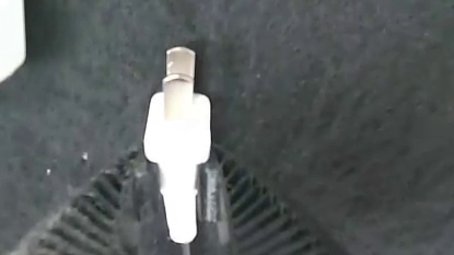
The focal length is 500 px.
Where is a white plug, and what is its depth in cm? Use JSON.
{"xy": [178, 125], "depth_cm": 11.3}
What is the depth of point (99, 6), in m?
0.114
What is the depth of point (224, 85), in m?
0.120
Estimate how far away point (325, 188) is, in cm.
13.0
